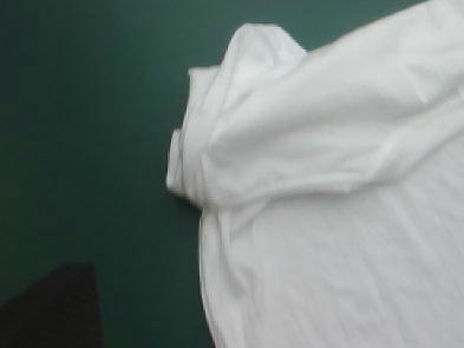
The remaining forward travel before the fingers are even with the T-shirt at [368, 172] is 9.6 inches.
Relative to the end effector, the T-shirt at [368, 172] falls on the right.
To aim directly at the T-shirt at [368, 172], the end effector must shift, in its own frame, down.
